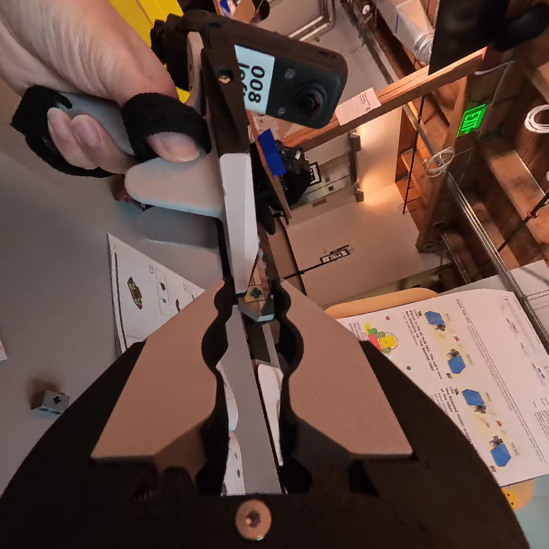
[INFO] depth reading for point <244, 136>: 0.150 m
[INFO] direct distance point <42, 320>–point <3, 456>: 0.079 m
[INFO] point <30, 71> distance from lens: 0.162 m
